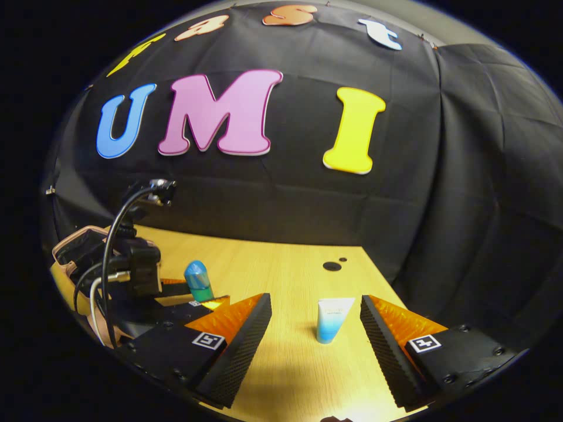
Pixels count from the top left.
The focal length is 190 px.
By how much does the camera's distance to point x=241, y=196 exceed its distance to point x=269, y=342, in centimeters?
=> Roughly 31.4 cm farther from the camera.
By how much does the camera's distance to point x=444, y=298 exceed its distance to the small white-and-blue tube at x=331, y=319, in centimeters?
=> Roughly 21.5 cm farther from the camera.
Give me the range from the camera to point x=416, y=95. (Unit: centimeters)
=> Depth: 42.6 cm.
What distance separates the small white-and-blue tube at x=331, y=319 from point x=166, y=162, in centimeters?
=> That's roughly 63.4 cm.
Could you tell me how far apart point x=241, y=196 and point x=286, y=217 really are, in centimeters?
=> roughly 16.2 cm
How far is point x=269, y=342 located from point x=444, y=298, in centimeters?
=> roughly 67.6 cm
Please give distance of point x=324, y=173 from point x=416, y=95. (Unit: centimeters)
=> They're about 52.5 cm apart.
